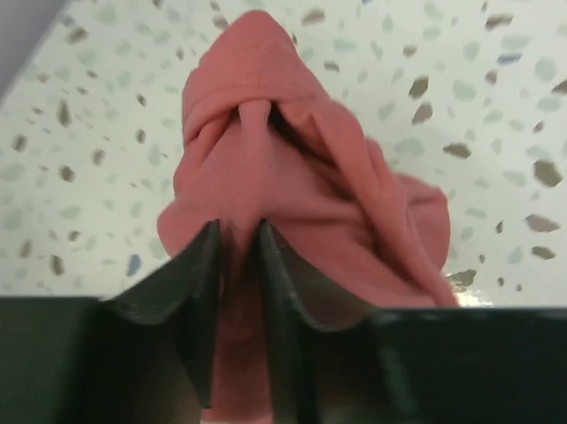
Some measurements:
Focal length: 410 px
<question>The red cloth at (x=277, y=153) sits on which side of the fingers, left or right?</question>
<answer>Right</answer>
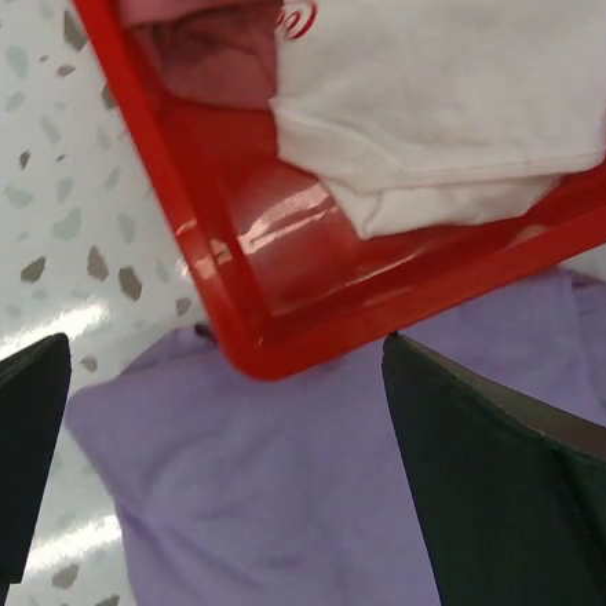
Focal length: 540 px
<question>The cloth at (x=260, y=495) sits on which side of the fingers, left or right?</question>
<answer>Right</answer>
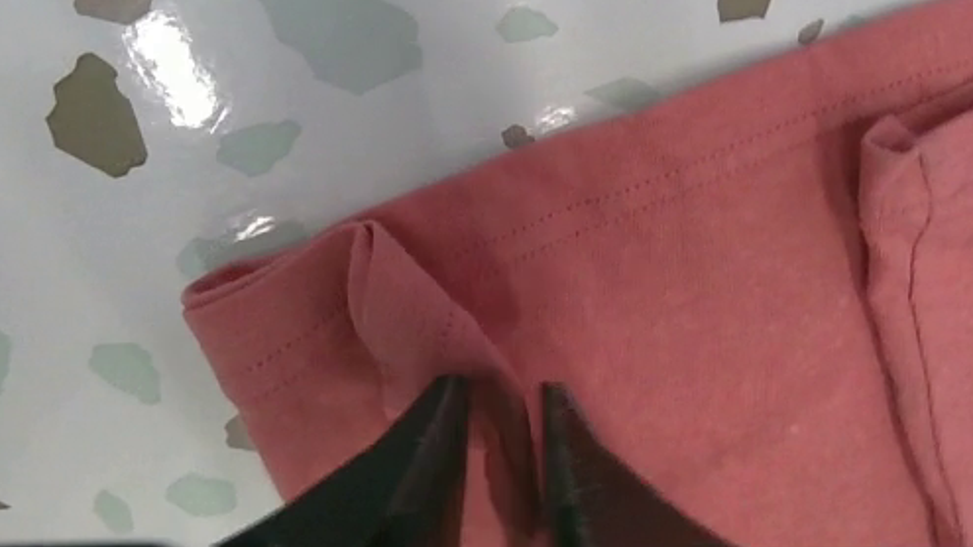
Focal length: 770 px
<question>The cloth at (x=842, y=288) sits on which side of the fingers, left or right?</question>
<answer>Right</answer>
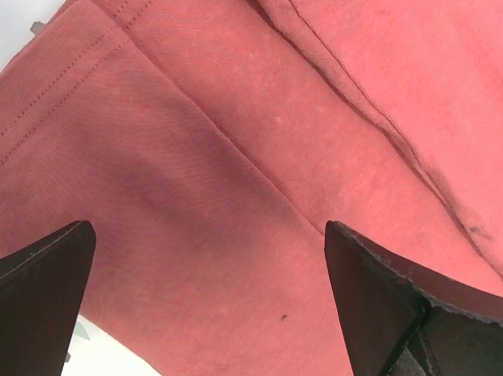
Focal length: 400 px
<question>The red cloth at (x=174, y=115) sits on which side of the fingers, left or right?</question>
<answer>Left</answer>
